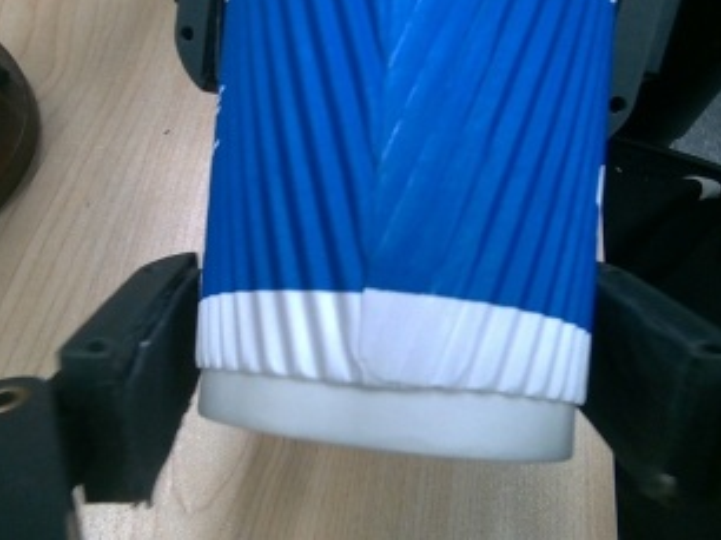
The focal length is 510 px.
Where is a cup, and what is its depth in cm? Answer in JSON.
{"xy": [401, 232], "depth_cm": 5.9}
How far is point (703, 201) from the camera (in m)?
0.31
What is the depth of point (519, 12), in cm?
6.0
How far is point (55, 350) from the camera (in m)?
0.16
